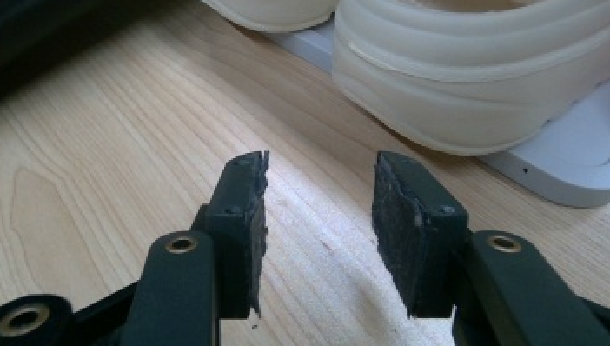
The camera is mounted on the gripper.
> whats closer to the camera point (567,254) or point (395,237)
point (395,237)
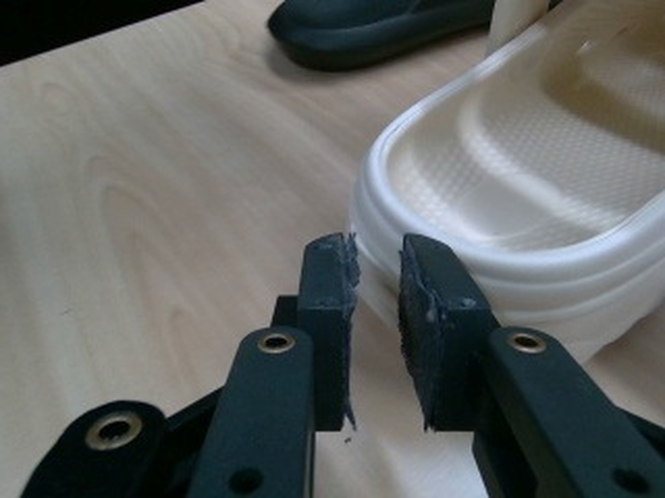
> whats closer to the camera point (395,77) or point (28,368)
point (28,368)
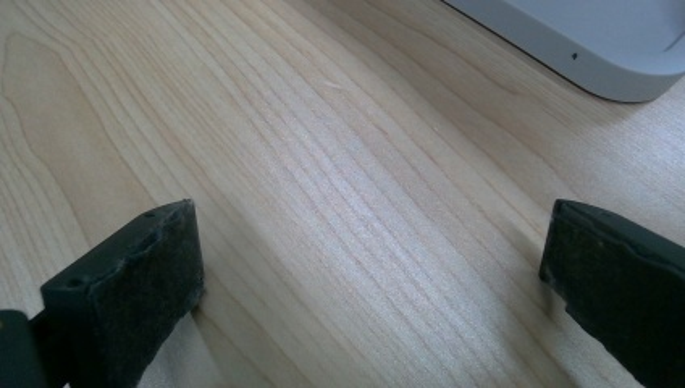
> whats closer to the camera point (141,41) or point (401,299)
point (401,299)
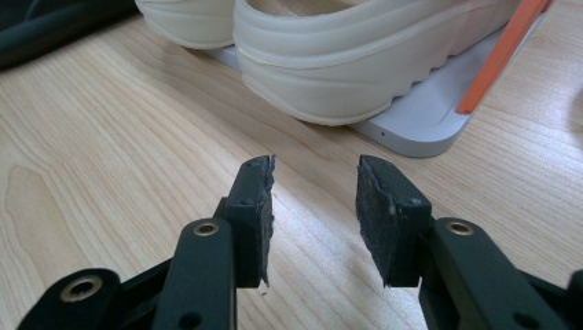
> whats closer to the camera point (472,204) or point (568,112)
point (472,204)
